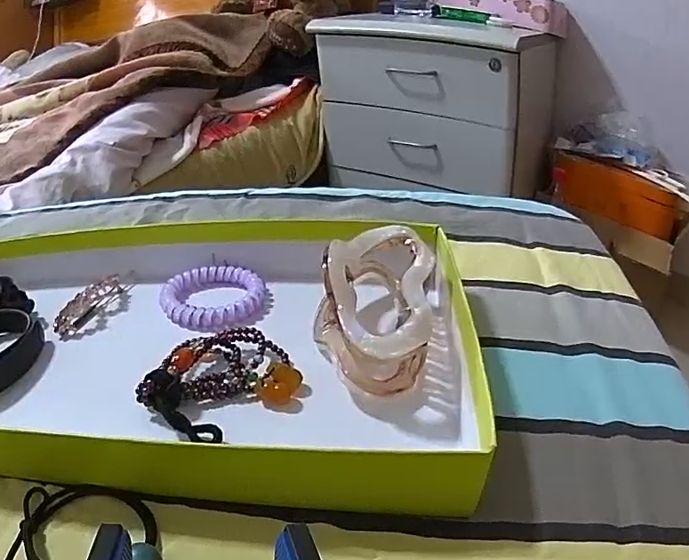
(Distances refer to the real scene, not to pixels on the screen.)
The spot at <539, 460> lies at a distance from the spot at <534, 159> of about 102.0 cm.
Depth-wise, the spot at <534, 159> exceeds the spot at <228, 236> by 81.2 cm.
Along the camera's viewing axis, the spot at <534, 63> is 96.9 cm out.
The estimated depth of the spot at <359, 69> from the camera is 99.7 cm.
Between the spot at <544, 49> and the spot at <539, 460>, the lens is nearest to the spot at <539, 460>.
